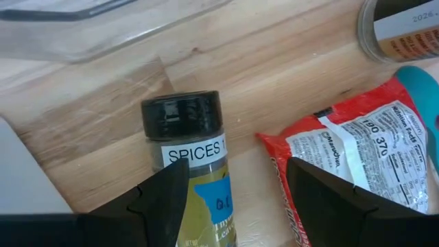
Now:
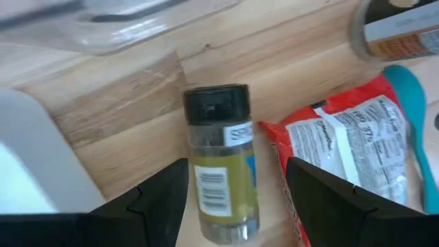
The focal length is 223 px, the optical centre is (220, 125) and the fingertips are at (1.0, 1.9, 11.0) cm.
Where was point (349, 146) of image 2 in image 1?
[360, 161]
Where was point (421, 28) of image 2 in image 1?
out of view
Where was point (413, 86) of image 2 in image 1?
[432, 89]
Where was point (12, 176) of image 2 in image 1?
out of view
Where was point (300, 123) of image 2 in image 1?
[302, 134]
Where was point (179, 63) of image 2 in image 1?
[163, 70]
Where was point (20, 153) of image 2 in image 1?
out of view
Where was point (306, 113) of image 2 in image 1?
[310, 123]
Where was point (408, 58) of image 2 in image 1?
[426, 58]
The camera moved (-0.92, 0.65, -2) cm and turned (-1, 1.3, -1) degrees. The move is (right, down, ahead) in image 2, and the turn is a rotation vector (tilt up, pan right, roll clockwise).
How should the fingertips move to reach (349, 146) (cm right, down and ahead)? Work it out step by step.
Same point in image 1: (360, 161)
Lens distortion: small
Without the rotation = (360, 161) rotated by (1, -1.3, 1) degrees = (352, 159)
Disparity in y = 159 - 146 = 13 px
Pixels from centre = 159 - 125 = 34 px
Depth = (focal length × move down - pixels from centre × move ahead) / disparity = (223 × 0.65 - 34 × (-2)) / 13 = (144.95 - (-68)) / 13 = 212.95 / 13 = 16.4 cm
Right of the camera = (x - centre x) × depth / focal length = (349 - 220) × 16.4 / 223 = 9.5 cm
Down from the camera = (y - centre y) × depth / focal length = (146 - 125) × 16.4 / 223 = 1.5 cm
Offset = (right, down, depth) - fingertips = (9.5, 1.5, 16.4) - (1.0, 1.9, 11.0) = (8.5, -0.4, 5.4) cm
Would closing now pinch that exact spot? no
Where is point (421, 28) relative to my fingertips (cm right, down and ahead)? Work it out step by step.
Same point in image 1: out of view, so can't triangulate
Estimated depth ≈ 13.8 cm
Right of the camera ≈ 12.6 cm
Down from the camera ≈ -6.1 cm
Offset = (right, down, depth) - fingertips = (12.6, -6.1, 13.8) - (1.0, 1.9, 11.0) = (11.6, -8.0, 2.8) cm
Would closing now pinch that exact spot? no
